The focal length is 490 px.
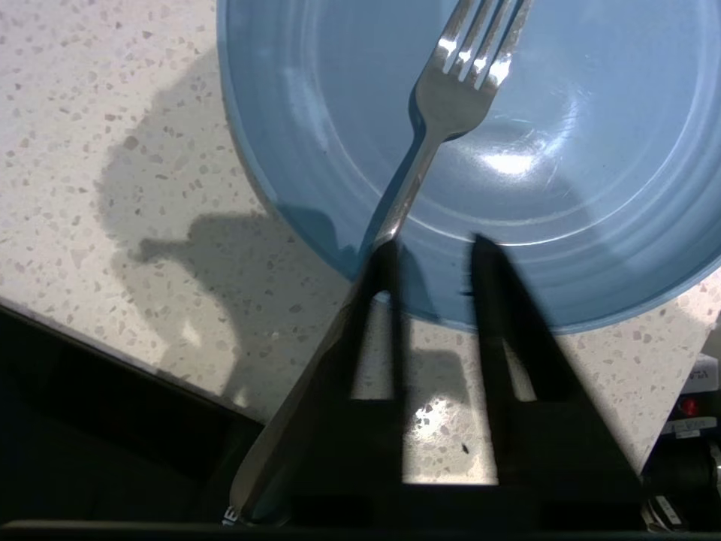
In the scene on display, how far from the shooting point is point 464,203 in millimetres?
175

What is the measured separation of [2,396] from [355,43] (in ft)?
0.600

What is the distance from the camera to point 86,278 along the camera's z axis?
0.621 feet

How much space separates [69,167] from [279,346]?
0.337ft

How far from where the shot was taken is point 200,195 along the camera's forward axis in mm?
186

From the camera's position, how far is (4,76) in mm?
186

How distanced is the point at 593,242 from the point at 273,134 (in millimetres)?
118

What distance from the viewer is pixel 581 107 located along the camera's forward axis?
0.572 ft

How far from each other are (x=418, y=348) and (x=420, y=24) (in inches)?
4.61

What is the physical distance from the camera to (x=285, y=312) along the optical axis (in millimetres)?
187

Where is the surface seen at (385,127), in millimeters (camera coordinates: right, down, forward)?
(9, -51, 174)

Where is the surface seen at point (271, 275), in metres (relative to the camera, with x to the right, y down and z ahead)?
(-0.034, 0.002, 0.187)

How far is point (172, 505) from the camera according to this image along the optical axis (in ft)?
0.607

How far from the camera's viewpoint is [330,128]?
0.173m

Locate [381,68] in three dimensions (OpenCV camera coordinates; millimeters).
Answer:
(7, -72, 173)

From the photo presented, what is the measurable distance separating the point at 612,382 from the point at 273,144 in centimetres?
15.4

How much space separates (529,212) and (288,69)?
0.323ft

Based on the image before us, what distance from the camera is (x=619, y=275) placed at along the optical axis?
163 millimetres
